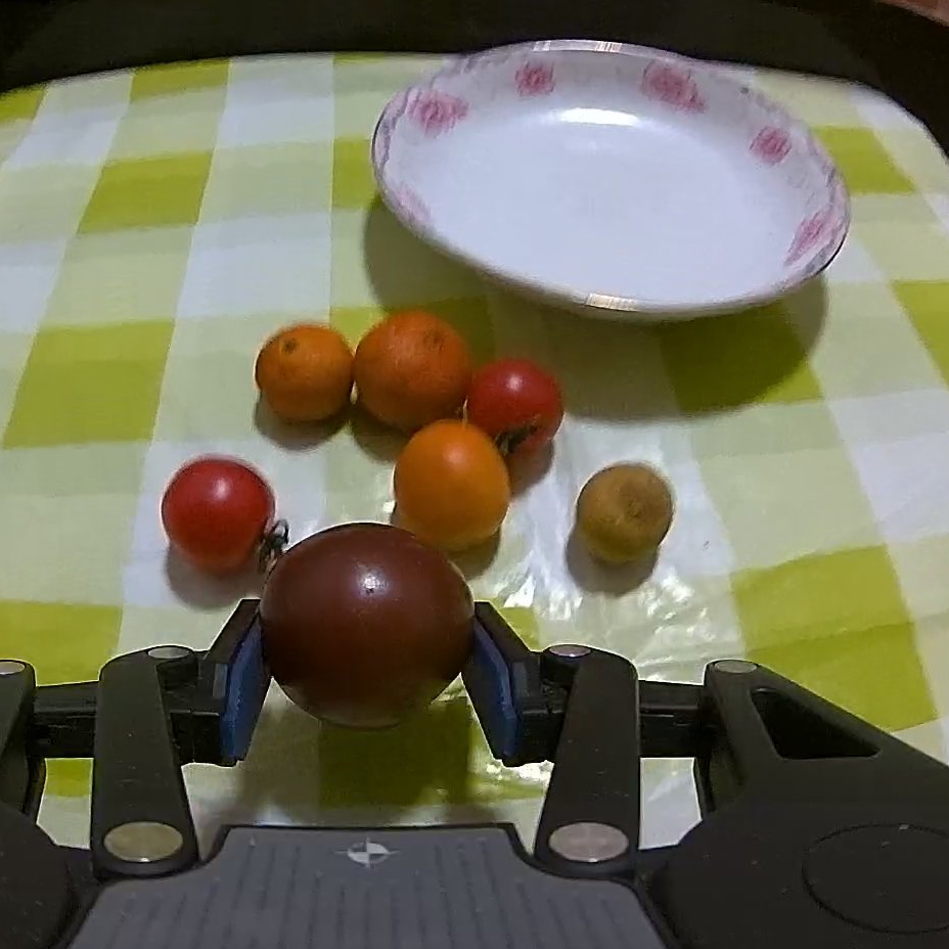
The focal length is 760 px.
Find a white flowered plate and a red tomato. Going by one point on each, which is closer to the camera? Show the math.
White flowered plate: pixel (608, 178), depth ≈ 27.9 cm
Red tomato: pixel (216, 501), depth ≈ 18.6 cm
Comparison: 18.6 < 27.9
Closer to the camera: red tomato
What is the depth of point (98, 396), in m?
0.24
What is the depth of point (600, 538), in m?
0.18
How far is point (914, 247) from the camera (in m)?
0.25
